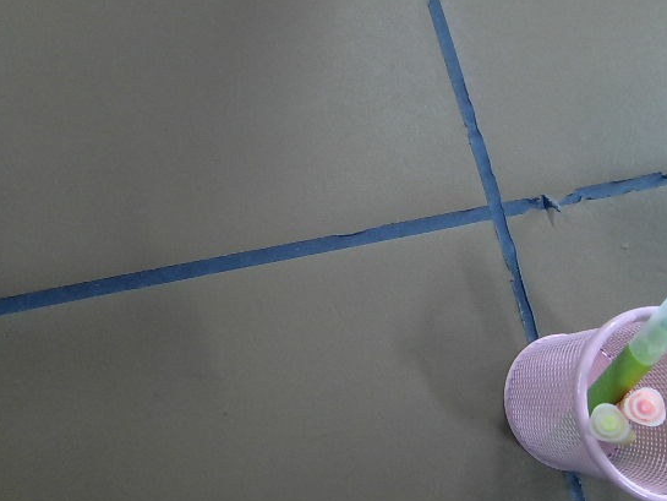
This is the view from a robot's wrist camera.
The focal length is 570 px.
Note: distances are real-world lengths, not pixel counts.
the spot at pixel (x=113, y=403) → the spot at pixel (x=187, y=360) length: 4.8 cm
the spot at pixel (x=652, y=457) / the spot at pixel (x=295, y=16) distance: 35.6 cm
the spot at pixel (x=295, y=16) distance to camera: 40.3 cm
the spot at pixel (x=187, y=360) z-depth: 34.1 cm
the spot at pixel (x=317, y=137) → the spot at pixel (x=217, y=294) length: 12.3 cm
the spot at pixel (x=240, y=55) depth: 39.2 cm
the spot at pixel (x=652, y=457) camera distance: 30.4 cm
